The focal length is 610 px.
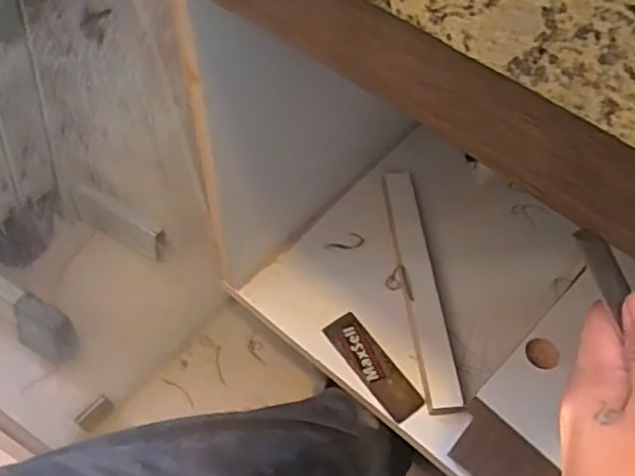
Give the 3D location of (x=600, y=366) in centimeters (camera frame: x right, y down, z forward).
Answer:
(12.6, 5.7, 27.2)

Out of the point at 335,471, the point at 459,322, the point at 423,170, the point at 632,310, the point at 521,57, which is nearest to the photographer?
the point at 521,57

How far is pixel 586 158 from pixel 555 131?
1.8cm

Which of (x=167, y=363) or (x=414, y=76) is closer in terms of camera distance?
(x=414, y=76)

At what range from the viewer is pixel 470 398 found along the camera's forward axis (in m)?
0.633

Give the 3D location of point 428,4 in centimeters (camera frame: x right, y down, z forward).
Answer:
(4.2, -8.8, 23.0)

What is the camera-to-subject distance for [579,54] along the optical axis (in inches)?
7.94

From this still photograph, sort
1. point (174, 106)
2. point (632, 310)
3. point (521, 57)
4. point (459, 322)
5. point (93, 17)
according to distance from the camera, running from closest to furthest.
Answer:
point (521, 57), point (632, 310), point (93, 17), point (174, 106), point (459, 322)

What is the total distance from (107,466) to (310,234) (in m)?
0.371

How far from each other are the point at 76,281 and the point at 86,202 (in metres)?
0.135

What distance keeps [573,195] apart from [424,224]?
0.465m

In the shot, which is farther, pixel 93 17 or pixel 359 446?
pixel 359 446

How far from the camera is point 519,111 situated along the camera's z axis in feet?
0.899

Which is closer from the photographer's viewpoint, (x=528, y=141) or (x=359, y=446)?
(x=528, y=141)

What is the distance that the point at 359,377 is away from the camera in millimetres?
662

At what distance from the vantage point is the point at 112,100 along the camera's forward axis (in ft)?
1.539

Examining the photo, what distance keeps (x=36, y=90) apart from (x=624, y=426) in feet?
2.461

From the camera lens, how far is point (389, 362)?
2.210 feet

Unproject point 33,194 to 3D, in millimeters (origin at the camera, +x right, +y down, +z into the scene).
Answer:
(-390, -60, 836)

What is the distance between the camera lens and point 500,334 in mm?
681

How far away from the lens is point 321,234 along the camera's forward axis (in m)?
0.757

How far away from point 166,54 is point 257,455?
1.174 ft

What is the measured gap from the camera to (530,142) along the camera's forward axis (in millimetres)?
283
